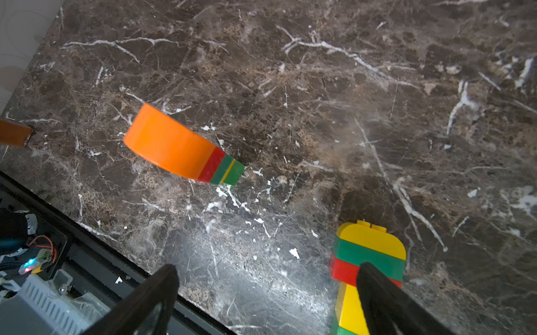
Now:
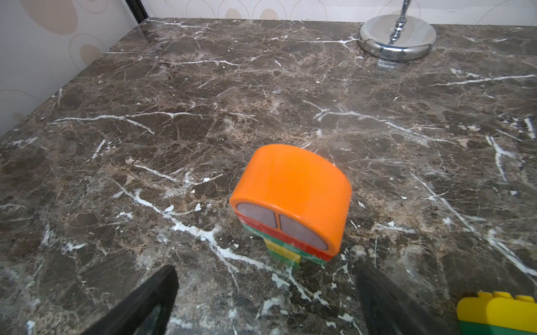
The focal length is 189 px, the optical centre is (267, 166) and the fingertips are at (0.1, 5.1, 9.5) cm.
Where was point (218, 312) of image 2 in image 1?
[180, 205]
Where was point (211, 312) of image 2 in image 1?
[176, 204]
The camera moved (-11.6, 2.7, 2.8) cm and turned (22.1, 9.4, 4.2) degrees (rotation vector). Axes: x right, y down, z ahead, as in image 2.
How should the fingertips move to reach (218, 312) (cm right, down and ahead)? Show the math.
Match in image 1: (180, 205)
Lens distortion: small
With the camera's turn undone = (180, 205) rotated by (-22.1, -9.4, -4.2) degrees = (123, 313)
Shift in x = 123 - 218 = -95 px
Pixels from centre = 123 - 267 = -144 px
Depth = (focal length * move right - pixels from centre * move ahead) / shift = (189 * (-11.6) - (-144) * 2.8) / (-95) = (-2192.4 - (-403.2)) / (-95) = -1789.2 / (-95) = 18.8 cm
Right of the camera ≈ -4.9 cm
Down from the camera ≈ 13.6 cm
Offset = (right, down, depth) - fingertips = (-4.9, 13.6, 18.8) - (0.1, 5.1, 9.5) = (-5.0, 8.5, 9.3) cm
Would the fingertips close on that exact spot? no
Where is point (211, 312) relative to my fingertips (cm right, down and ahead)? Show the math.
Match in image 1: (176, 204)
Lens distortion: small
With the camera's turn undone = (176, 204) rotated by (-22.1, -9.4, -4.2) degrees = (117, 312)
Shift in x = 117 - 211 = -94 px
Pixels from centre = 117 - 267 = -150 px
Depth = (focal length * move right - pixels from centre * move ahead) / shift = (189 * (-11.6) - (-150) * 2.8) / (-94) = (-2192.4 - (-420)) / (-94) = -1772.4 / (-94) = 18.9 cm
Right of the camera ≈ -5.6 cm
Down from the camera ≈ 13.7 cm
Offset = (right, down, depth) - fingertips = (-5.6, 13.7, 18.9) - (0.1, 5.1, 9.5) = (-5.7, 8.6, 9.4) cm
Would the fingertips close on that exact spot? no
